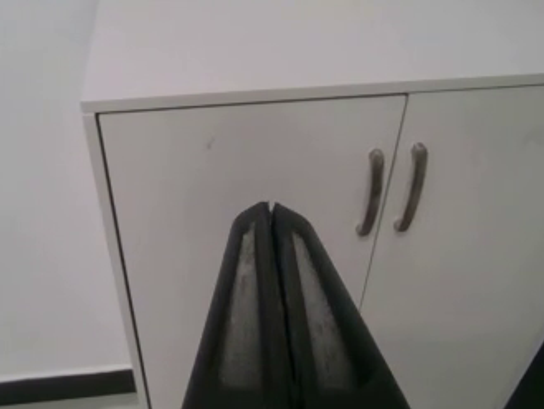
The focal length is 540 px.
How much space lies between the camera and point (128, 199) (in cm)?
45.8

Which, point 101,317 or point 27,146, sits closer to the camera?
point 27,146

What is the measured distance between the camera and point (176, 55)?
0.472 metres

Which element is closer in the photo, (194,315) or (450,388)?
(194,315)

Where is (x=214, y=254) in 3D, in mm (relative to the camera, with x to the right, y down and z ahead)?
(-56, 48, 520)

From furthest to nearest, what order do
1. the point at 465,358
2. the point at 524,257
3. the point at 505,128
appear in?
the point at 465,358, the point at 524,257, the point at 505,128

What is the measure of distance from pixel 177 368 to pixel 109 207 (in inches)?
9.76

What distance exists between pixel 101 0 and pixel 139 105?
254 millimetres

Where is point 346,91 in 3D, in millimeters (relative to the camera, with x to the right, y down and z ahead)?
(57, -88, 447)

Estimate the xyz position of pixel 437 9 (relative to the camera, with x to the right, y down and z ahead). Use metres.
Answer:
(0.169, -0.201, 0.599)

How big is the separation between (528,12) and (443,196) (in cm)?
22.5

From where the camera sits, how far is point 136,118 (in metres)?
0.417

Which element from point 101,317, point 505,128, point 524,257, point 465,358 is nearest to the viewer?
point 505,128

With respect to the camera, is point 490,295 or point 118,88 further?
point 490,295

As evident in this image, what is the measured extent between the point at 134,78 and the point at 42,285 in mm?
562

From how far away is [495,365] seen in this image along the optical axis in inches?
29.14

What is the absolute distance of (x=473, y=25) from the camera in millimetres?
563

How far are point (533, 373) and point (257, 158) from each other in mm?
744

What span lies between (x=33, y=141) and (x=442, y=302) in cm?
55.8

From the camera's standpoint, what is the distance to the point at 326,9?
1.919 feet

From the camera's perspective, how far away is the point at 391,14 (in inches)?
22.86

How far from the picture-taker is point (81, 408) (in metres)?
1.026

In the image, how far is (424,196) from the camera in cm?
53.6
